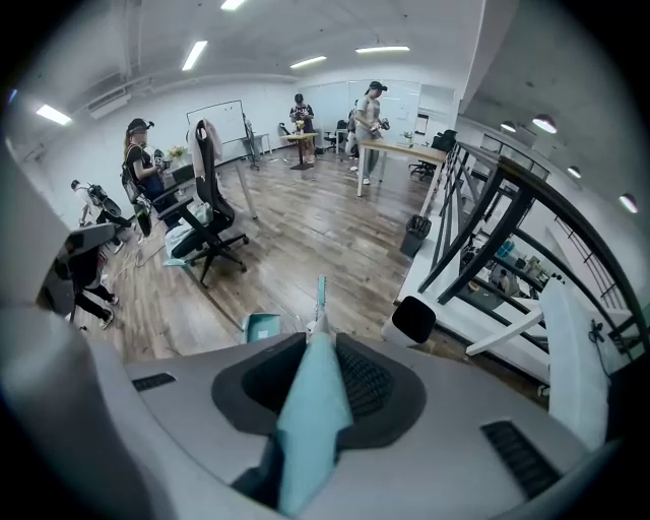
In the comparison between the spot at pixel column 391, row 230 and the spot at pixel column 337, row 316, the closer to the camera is the spot at pixel column 337, row 316.
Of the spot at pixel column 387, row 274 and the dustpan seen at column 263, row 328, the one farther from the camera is the spot at pixel column 387, row 274.
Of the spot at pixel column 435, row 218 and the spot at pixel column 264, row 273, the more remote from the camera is the spot at pixel column 435, row 218.
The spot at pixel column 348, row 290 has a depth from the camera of 1118 millimeters.
